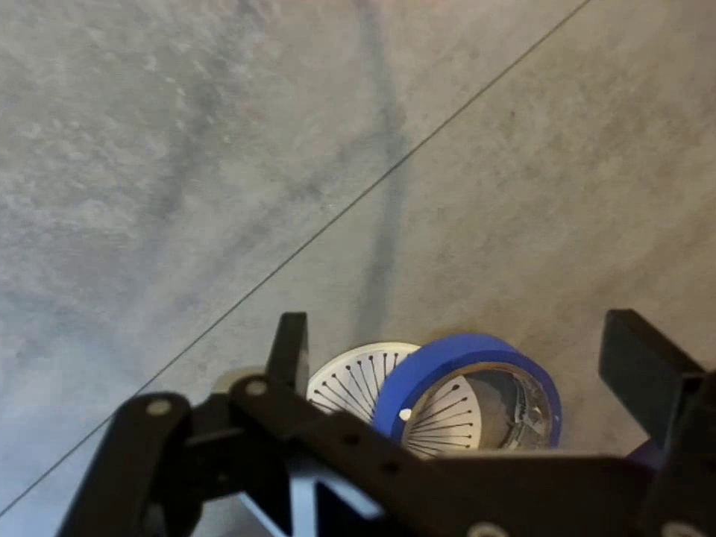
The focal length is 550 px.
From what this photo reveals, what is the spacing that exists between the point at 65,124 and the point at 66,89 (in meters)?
0.014

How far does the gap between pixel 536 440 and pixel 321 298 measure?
0.476 ft

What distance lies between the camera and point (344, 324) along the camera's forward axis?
0.915 ft

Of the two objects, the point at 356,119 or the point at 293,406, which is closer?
the point at 293,406

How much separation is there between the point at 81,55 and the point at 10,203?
0.073 m

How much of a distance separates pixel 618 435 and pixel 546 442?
5.0cm

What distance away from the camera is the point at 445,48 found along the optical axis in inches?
9.70

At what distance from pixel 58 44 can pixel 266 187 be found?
0.336ft

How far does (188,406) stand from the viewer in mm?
108

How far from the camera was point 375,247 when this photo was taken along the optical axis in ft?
0.883

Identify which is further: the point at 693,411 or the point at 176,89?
the point at 176,89

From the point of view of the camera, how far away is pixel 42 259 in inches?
9.83

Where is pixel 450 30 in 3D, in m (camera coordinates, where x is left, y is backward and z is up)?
(-0.041, -0.245, 0.106)

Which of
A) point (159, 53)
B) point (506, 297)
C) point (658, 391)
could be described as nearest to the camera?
point (658, 391)

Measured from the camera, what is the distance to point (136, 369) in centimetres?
27.1

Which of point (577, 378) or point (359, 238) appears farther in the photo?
point (577, 378)

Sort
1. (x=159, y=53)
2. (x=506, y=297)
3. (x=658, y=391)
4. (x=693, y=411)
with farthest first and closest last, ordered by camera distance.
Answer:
(x=506, y=297) > (x=159, y=53) > (x=658, y=391) > (x=693, y=411)

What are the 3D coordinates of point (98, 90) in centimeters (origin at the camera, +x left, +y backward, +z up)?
(11.1, -23.3, 7.6)

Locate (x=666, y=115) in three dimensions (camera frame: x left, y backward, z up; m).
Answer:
(-0.150, -0.269, 0.074)

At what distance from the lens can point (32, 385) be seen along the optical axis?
26.6 cm

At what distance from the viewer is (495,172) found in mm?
266

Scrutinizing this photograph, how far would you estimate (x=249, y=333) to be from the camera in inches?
10.76

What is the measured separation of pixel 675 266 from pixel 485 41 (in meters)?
0.158
